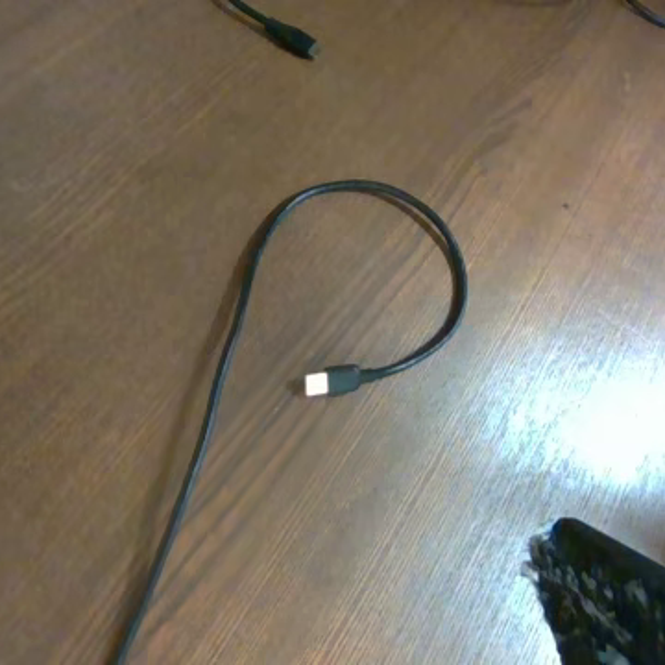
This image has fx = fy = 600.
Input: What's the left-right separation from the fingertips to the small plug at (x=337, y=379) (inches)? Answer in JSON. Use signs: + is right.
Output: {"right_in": 1.6}
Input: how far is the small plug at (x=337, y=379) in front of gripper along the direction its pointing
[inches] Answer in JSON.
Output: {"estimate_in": 8.9}
